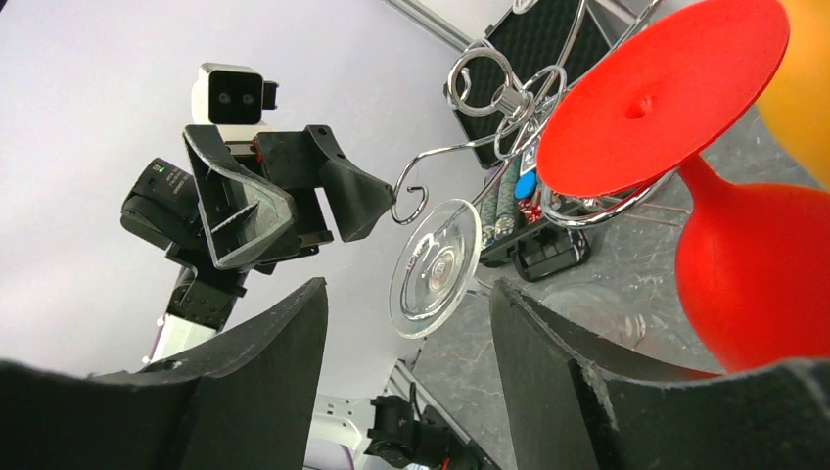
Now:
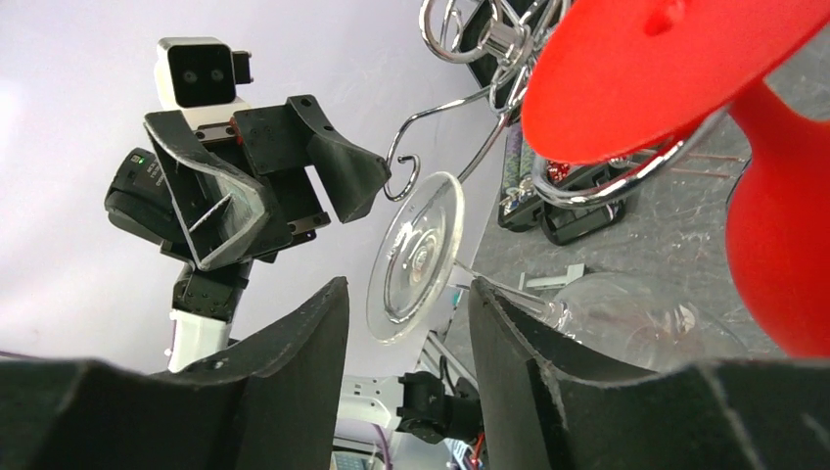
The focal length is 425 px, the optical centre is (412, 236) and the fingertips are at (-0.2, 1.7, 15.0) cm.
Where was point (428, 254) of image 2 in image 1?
[446, 265]
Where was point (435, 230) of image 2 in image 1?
[452, 246]
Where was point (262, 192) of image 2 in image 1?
[290, 201]
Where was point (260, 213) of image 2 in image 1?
[286, 219]
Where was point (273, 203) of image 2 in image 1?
[296, 212]
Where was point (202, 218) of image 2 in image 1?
[225, 221]
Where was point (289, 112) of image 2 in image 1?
[306, 138]
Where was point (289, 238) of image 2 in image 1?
[296, 249]
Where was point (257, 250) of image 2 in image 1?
[268, 256]
